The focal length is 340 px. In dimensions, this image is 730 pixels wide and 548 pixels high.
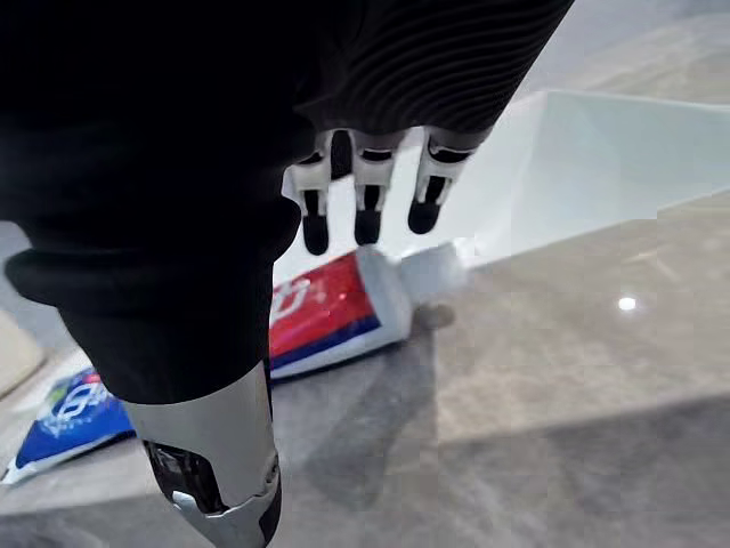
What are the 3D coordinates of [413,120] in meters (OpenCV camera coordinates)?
(0.015, -0.045, 0.093)

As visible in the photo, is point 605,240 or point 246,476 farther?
point 605,240

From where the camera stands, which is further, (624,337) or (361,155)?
(361,155)

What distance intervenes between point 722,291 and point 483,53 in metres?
0.079

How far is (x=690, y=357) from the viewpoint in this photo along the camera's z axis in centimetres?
7.1

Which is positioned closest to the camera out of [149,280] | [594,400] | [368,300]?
[149,280]

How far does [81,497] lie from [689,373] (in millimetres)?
188

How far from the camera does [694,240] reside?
0.099 meters

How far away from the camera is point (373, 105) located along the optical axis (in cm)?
8.6

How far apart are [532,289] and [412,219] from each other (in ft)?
0.195

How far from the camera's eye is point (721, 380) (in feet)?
0.210

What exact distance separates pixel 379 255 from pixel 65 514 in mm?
150

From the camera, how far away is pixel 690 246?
0.098 meters

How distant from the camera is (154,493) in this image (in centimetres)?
10.8

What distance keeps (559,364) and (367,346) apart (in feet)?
0.173

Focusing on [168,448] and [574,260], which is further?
[574,260]

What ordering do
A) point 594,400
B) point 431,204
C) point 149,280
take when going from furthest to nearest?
point 431,204, point 594,400, point 149,280

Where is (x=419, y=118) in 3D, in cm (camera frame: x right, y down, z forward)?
(1.7, -4.5, 9.2)

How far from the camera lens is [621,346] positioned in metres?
0.081

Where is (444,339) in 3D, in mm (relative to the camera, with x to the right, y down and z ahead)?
(30, 18, 115)

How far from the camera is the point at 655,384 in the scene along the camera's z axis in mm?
70

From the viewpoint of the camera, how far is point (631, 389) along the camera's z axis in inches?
2.80
